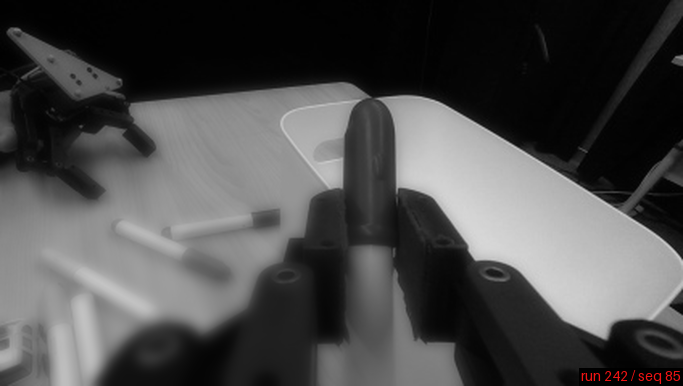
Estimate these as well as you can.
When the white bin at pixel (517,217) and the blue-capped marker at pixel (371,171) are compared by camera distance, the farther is the white bin.
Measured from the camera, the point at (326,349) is 29.0 cm away.
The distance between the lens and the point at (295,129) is 30.0 cm.
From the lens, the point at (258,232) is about 38.1 cm away.
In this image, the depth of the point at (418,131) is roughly 37.4 cm.
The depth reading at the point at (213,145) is 49.9 cm.
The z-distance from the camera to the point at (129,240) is 34.5 cm.
